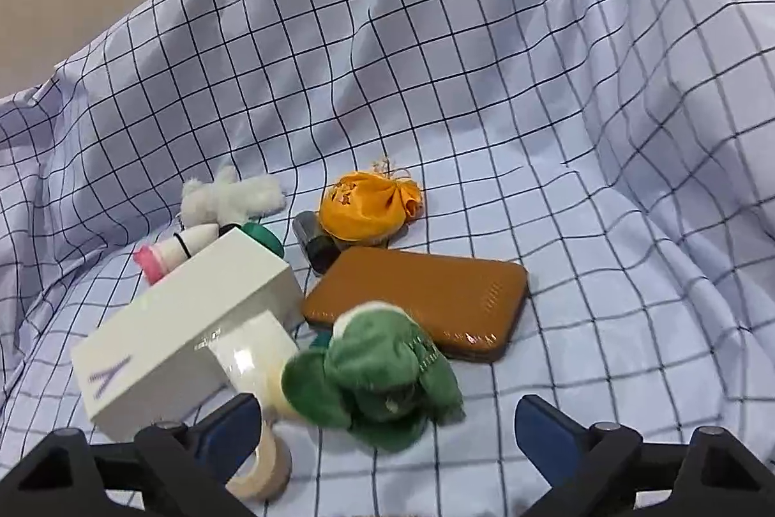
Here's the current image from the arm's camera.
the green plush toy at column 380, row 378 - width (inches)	2.7
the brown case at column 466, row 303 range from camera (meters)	0.296
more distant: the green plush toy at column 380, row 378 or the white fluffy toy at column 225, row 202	white fluffy toy
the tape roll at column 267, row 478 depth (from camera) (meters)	0.232
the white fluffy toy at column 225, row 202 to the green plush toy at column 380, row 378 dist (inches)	12.2
